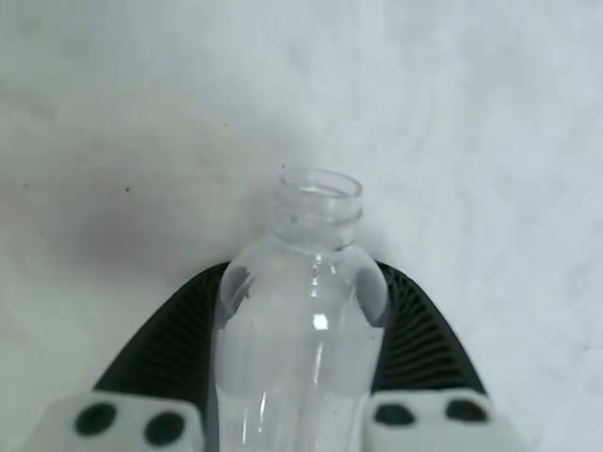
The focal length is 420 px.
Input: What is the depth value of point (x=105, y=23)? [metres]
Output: 0.116 m
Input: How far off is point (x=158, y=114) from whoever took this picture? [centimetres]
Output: 12.5 cm
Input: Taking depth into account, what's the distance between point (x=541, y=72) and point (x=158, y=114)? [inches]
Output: 4.4 in
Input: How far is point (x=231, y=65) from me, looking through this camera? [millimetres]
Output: 121 mm
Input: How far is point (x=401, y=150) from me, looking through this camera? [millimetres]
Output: 130 mm
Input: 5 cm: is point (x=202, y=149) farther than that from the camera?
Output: Yes
